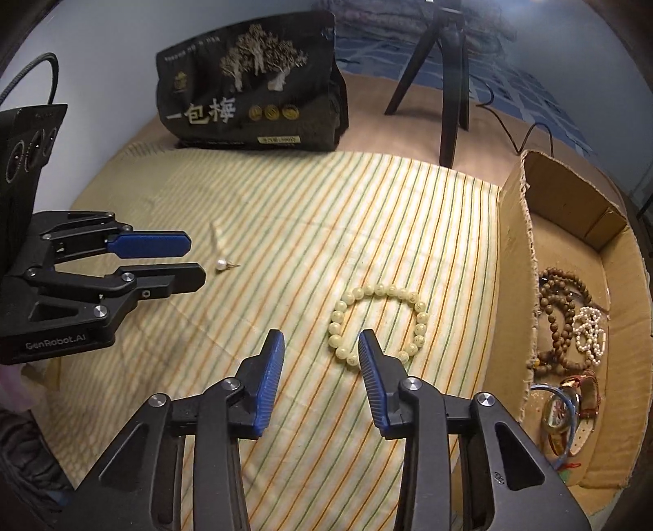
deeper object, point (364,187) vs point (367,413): Point (364,187).
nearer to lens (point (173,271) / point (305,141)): Point (173,271).
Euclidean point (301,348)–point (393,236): 10 cm.
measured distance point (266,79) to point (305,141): 8 cm.
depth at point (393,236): 18 cm.
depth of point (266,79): 18 cm.
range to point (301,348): 15 cm.
